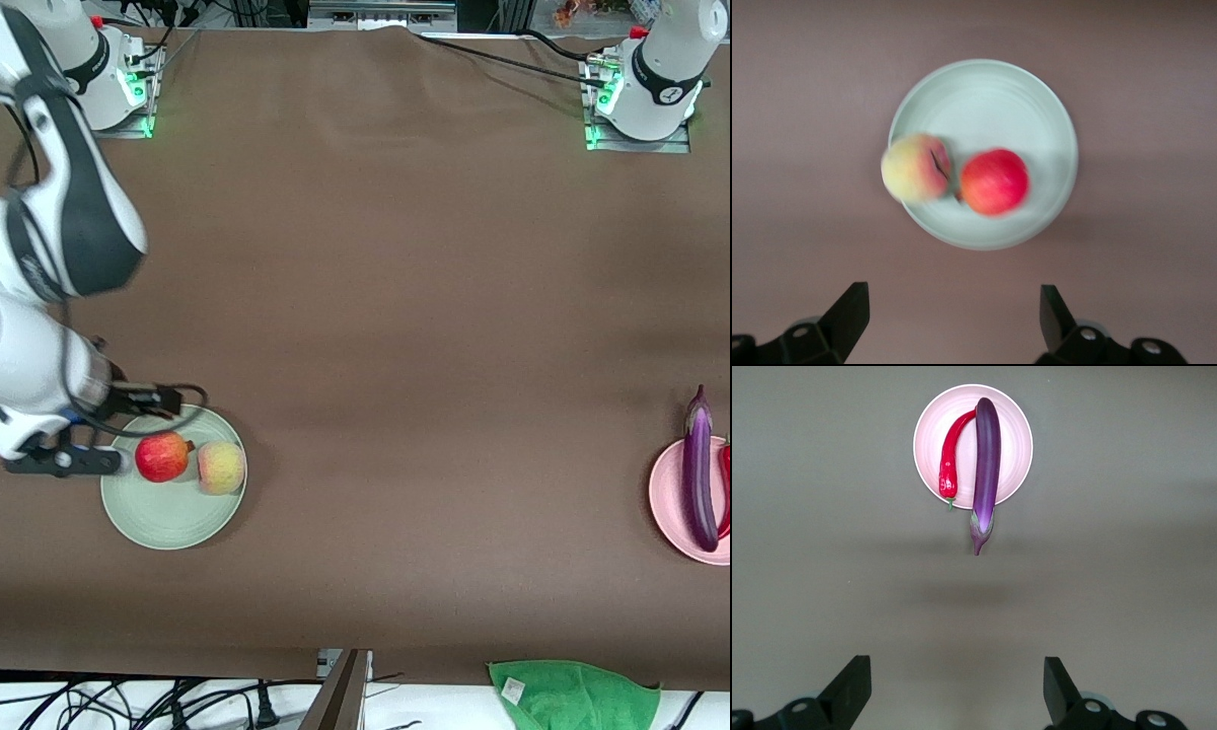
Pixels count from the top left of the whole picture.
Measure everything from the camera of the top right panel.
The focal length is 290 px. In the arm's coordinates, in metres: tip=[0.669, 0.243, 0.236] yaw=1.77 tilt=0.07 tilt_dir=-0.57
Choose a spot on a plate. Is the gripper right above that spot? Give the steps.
Plate: at (990, 99)
Spot straight below the gripper: (973, 210)
Error right in the picture ~ 0.020 m
Error up in the picture ~ 0.128 m
Picture right, in the arm's axes = (cos(yaw), sin(yaw)) = (cos(1.77), sin(1.77)) = (-0.198, 0.980)
Picture up, in the arm's axes = (-sin(yaw), cos(yaw)) = (-0.980, -0.198)
Move = error right * picture right + error up * picture up = 0.020 * (-0.198, 0.980) + 0.128 * (-0.980, -0.198) = (-0.129, -0.006) m
Target = tip + move = (0.669, 0.243) + (-0.129, -0.006) = (0.540, 0.237) m
Length of the move = sqrt((-0.129)**2 + (-0.006)**2) = 0.129 m
Lined up (within 0.02 m)? 0.129 >= 0.02, so no
